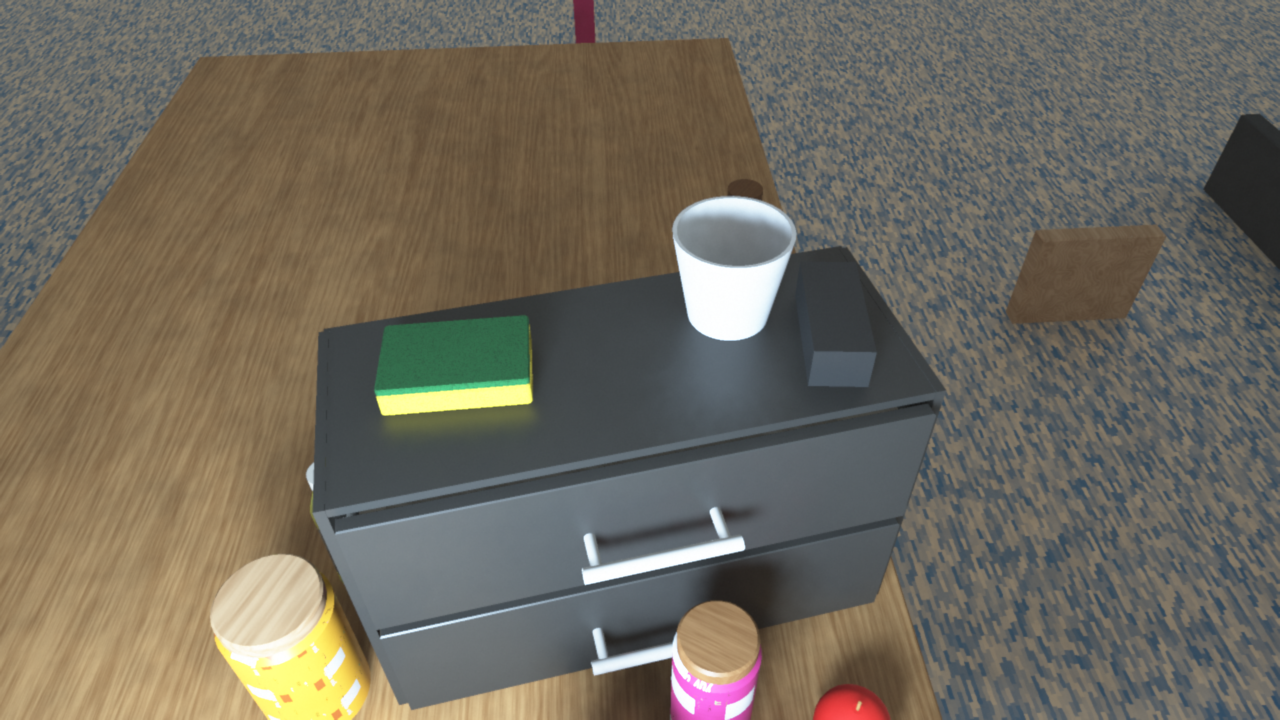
measured depth of the jar located at x=290, y=640 ... 61 centimetres
the cup located at x=731, y=242 distance from viewpoint ... 67 centimetres
further back: pixel x=1160, y=99 or the sponge located at x=455, y=365 ... pixel x=1160, y=99
direct distance the cup located at x=731, y=242–the jar located at x=290, y=640 ... 43 centimetres
relative depth pixel x=1169, y=624 wrt pixel x=799, y=573 ... 103 centimetres
pixel x=132, y=374 z-depth ... 102 centimetres
pixel x=415, y=566 or pixel x=1017, y=252 nearer camera ... pixel x=415, y=566
